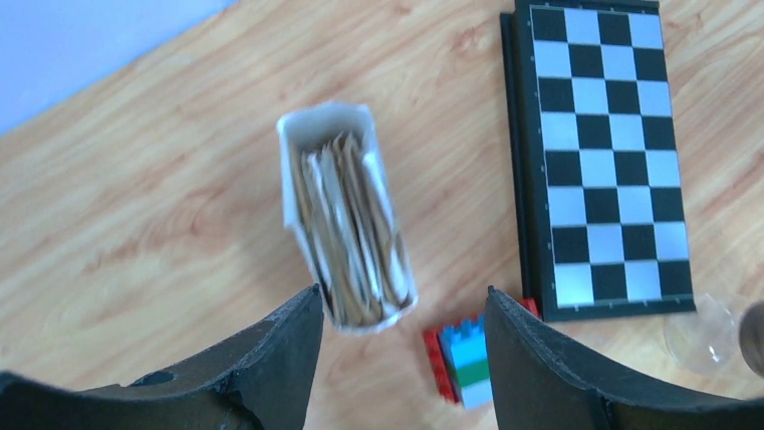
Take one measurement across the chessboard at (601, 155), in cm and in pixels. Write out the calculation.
Actual size ≈ 16.2 cm
Endpoints: (513, 163), (676, 149)
Apparent size = √((676 − 513)² + (163 − 149)²) = 164 px
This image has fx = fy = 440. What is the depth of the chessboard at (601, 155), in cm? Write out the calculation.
Distance = focal length × actual size / apparent size = 440 × 16.2 / 164 = 43.5 cm
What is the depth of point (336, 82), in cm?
40.9
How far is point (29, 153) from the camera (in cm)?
35.5
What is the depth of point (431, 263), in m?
0.41
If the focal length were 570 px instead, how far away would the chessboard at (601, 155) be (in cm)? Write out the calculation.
Distance = focal length × actual size / apparent size = 570 × 16.2 / 164 = 56.3 cm
